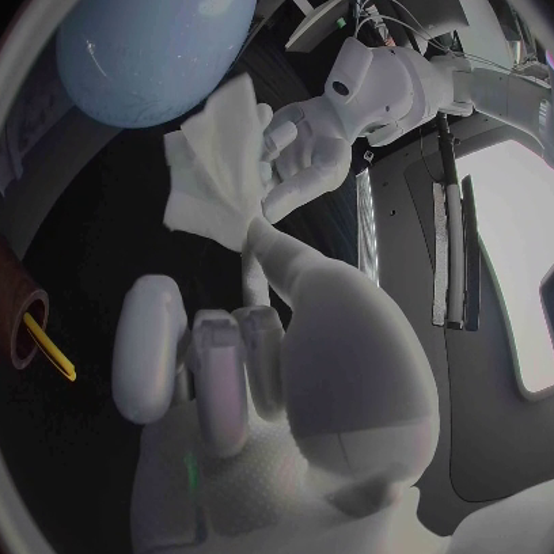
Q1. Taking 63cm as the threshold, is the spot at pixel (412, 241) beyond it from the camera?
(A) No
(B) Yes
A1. B

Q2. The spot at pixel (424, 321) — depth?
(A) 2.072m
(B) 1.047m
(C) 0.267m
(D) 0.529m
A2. B

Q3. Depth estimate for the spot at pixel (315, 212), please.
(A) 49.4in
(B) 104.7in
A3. A

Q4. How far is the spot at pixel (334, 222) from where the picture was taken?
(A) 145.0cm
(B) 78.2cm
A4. A

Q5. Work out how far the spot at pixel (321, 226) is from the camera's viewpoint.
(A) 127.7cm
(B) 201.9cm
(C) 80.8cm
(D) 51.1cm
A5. A

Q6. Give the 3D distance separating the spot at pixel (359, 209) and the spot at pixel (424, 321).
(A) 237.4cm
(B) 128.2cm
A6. B

